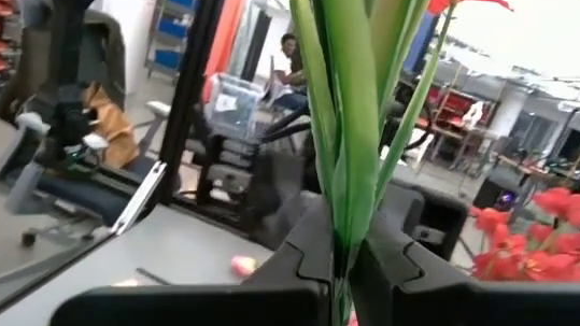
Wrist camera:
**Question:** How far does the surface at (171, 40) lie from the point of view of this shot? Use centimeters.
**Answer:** Close to 384.9 cm.

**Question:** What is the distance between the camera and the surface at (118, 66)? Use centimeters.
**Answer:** The camera is 159.7 cm from the surface at (118, 66).

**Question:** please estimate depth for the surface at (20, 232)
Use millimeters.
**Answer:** Looks like 1786 mm.

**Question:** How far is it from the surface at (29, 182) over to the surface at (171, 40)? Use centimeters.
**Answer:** Best guess: 309.0 cm.

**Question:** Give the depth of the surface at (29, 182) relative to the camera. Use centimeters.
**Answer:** I'd estimate 114.7 cm.

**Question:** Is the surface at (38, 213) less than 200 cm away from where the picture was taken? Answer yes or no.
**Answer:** Yes.

